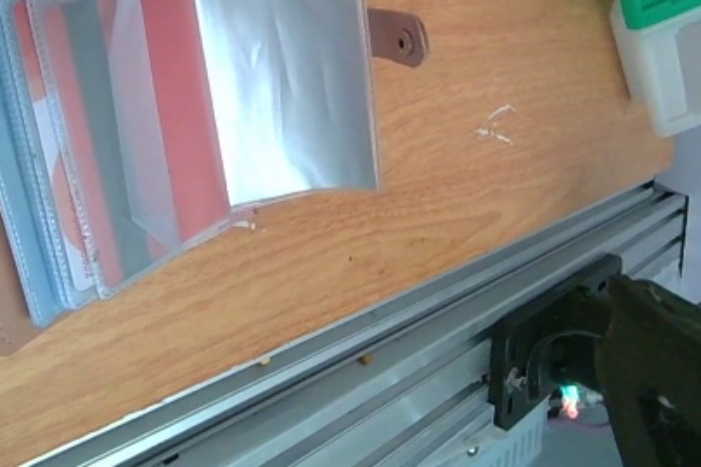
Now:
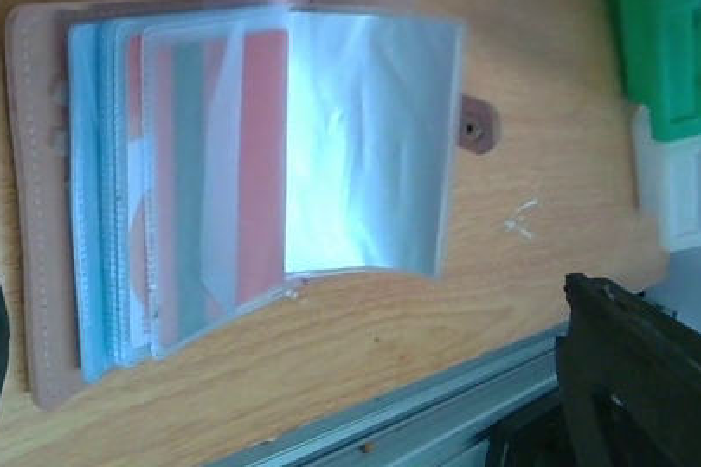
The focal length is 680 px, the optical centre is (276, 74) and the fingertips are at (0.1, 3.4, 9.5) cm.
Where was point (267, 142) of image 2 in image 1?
[185, 84]
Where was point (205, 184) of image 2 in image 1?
[123, 132]
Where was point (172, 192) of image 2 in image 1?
[88, 144]
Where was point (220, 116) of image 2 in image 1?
[125, 66]
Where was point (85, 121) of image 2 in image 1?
out of view
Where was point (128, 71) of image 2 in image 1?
[20, 36]
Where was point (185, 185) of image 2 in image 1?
[102, 135]
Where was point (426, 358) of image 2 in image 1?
[409, 270]
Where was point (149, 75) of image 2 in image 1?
[41, 36]
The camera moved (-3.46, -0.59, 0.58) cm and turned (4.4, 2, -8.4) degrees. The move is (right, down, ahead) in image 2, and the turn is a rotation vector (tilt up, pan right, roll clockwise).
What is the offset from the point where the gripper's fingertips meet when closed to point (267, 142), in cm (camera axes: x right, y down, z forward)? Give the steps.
In image 1: (185, 84)
Lens distortion: small
Corrected for the turn = (185, 84) rotated by (-4.4, -2, 8.4) degrees = (156, 121)
Shift in x = 156 - 267 = -111 px
Pixels from centre = 156 - 276 = -120 px
Depth = (focal length * move right - pixels from centre * move ahead) / shift = (680 * (-3.46) - (-120) * 0.58) / (-111) = (-2352.8 - (-69.6)) / (-111) = -2283.2 / (-111) = 20.6 cm
Right of the camera = (x - centre x) * depth / focal length = (267 - 276) * 20.6 / 680 = -0.3 cm
Down from the camera = (y - centre y) * depth / focal length = (142 - 74) * 20.6 / 680 = 2.1 cm
From the fingertips = (right, down, depth) - fingertips = (-0.3, 2.1, 20.6) - (0.1, 3.4, 9.5) = (-0.4, -1.3, 11.1) cm
Would closing now pinch that exact spot? no
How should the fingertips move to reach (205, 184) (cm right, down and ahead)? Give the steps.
In image 1: (123, 132)
Lens distortion: small
Corrected for the turn = (123, 132) rotated by (-4.4, -2, 8.4) degrees = (86, 160)
Shift in x = 86 - 205 = -119 px
Pixels from centre = 86 - 276 = -190 px
Depth = (focal length * move right - pixels from centre * move ahead) / shift = (680 * (-3.46) - (-190) * 0.58) / (-119) = (-2352.8 - (-110.2)) / (-119) = -2242.6 / (-119) = 18.8 cm
Right of the camera = (x - centre x) * depth / focal length = (205 - 276) * 18.8 / 680 = -2.0 cm
Down from the camera = (y - centre y) * depth / focal length = (184 - 74) * 18.8 / 680 = 3.0 cm
From the fingertips = (right, down, depth) - fingertips = (-2.0, 3.0, 18.8) - (0.1, 3.4, 9.5) = (-2.1, -0.4, 9.3) cm
Would closing now pinch that exact spot? no
